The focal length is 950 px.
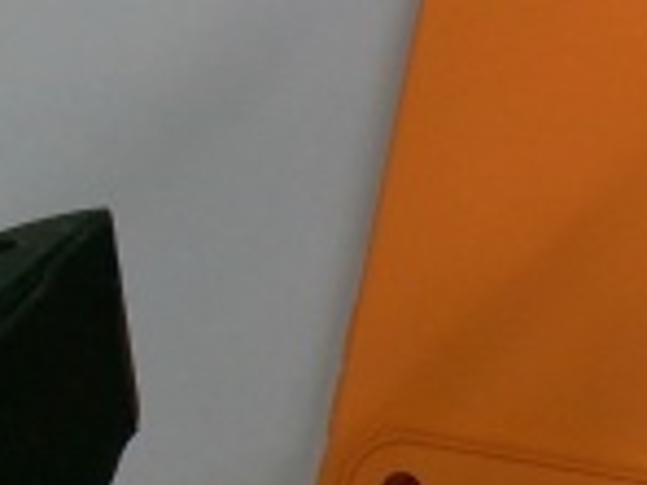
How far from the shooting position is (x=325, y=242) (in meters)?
0.20

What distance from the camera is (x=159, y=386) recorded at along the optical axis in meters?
0.20

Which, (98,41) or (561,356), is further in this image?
(98,41)

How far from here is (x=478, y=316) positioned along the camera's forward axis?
0.18 meters

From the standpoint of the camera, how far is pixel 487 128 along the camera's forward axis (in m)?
0.19

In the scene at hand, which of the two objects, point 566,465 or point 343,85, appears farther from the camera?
point 343,85

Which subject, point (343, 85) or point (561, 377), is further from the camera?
point (343, 85)

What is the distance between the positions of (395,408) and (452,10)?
3.27 inches

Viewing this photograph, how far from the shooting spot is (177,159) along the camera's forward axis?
20.8 centimetres

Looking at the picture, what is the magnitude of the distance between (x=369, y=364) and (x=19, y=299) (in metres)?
0.12

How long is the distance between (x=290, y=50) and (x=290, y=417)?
7.8 centimetres

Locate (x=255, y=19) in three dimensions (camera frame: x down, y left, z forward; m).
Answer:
(-0.049, 0.014, 0.213)

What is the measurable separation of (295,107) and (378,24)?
0.03m

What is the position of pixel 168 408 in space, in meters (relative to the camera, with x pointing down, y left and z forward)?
(0.033, 0.029, 0.198)

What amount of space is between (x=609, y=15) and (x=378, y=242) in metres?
0.07

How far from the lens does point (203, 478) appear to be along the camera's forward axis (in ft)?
0.64

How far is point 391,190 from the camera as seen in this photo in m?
0.19

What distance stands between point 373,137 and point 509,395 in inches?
2.48

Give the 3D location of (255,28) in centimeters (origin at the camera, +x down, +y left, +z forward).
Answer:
(-4.7, 1.4, 21.3)

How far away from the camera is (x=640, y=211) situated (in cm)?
18.5

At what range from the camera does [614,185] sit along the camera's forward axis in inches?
7.36
